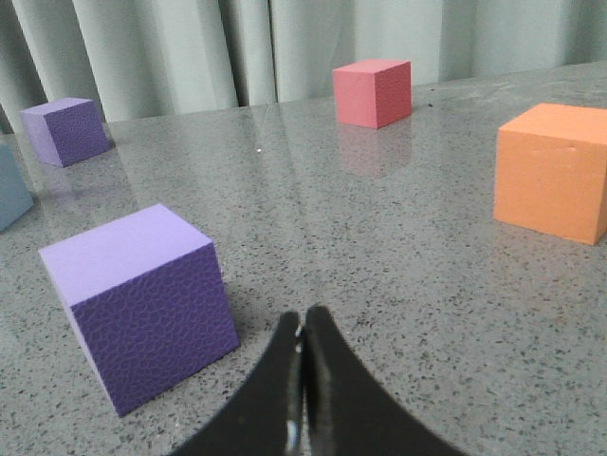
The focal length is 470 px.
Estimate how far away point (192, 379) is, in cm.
21.7
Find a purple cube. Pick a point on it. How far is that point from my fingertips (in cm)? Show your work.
Where the fingertips would meet: pixel (312, 345), depth ≈ 11.7 cm
Purple cube: pixel (143, 299), depth ≈ 19.1 cm
Forward = object depth − fingertip depth = 19.1 − 11.7 = 7.4 cm
Right of the fingertips ≈ -6.7 cm
Down from the fingertips ≈ 0.2 cm
Straight-line distance = √(forward² + right² + down²) = √(7.4² + (-6.7)² + 0.2²) = 10.0 cm
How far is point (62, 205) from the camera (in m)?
0.424
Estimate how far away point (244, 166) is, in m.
0.457
